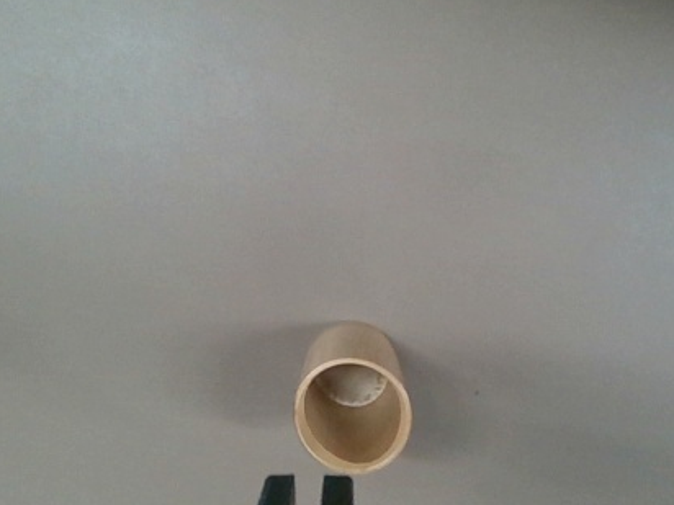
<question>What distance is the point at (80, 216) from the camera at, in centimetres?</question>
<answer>About 53.0 cm from the camera.</answer>
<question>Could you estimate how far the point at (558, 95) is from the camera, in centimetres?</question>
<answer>The point at (558, 95) sits about 51.0 cm away.</answer>
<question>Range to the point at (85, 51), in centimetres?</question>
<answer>51.7 cm or so.</answer>
